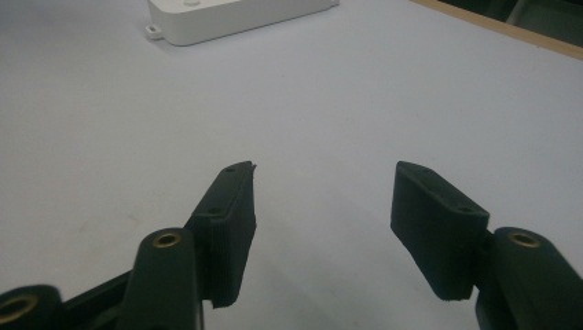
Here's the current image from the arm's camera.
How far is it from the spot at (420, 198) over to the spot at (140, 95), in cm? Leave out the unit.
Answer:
22.5
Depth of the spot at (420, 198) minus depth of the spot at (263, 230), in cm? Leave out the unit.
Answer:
-8.3
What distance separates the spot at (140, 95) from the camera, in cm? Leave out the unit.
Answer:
23.2
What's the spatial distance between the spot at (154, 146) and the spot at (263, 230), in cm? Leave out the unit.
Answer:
9.6
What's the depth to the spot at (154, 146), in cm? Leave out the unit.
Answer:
19.7
